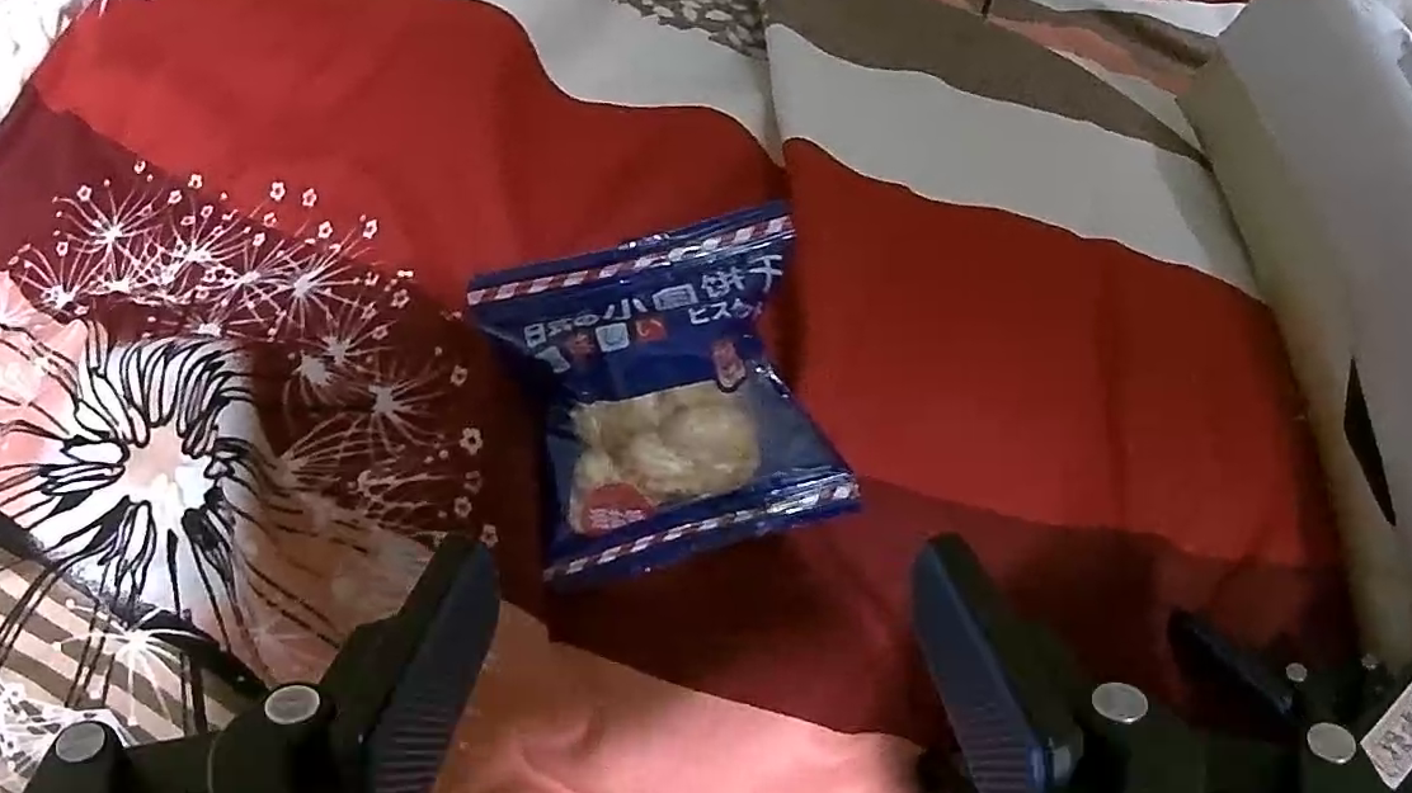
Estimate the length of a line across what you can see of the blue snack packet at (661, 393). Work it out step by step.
True size ~ 7.5 cm
Opposite edges: (624, 244), (701, 550)
Apparent size = sqrt((701 - 624)**2 + (550 - 244)**2) = 316 px
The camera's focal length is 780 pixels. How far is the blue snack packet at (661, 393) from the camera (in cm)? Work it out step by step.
Distance = focal length * true size / apparent size = 780 * 7.5 / 316 = 18.5 cm
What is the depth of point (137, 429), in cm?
16.2
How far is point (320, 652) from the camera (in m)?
0.148
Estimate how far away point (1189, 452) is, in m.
0.208
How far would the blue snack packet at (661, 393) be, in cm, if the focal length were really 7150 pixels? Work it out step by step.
Distance = focal length * true size / apparent size = 7150 * 7.5 / 316 = 169.7 cm
